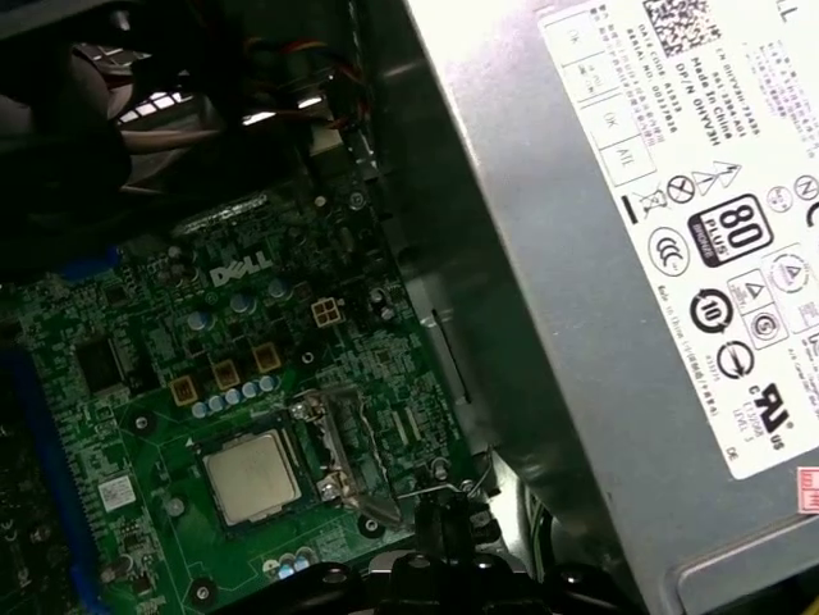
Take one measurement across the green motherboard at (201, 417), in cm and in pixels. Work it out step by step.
Physical size: about 15.9 cm
Edges: (70, 467), (424, 334)
Size in the image = sqrt((424 - 70)^2 + (467 - 334)^2) = 378 px
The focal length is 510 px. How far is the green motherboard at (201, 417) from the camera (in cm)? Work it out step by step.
Distance = focal length * physical size / size in the image = 510 * 15.9 / 378 = 21.5 cm
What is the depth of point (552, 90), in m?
0.079
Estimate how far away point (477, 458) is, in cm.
22.3
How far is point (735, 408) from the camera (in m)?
0.076
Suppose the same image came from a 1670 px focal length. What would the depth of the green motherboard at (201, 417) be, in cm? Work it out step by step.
Distance = focal length * physical size / size in the image = 1670 * 15.9 / 378 = 70.2 cm
